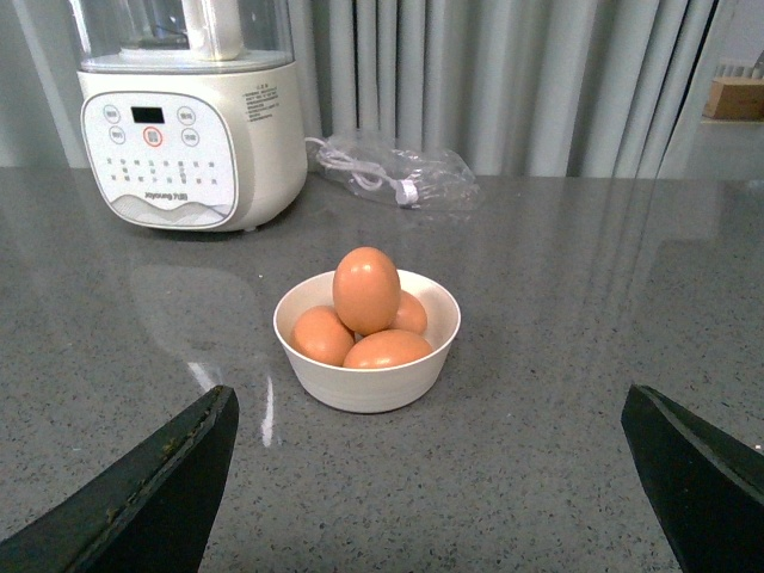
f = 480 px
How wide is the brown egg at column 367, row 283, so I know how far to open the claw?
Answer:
0.041 m
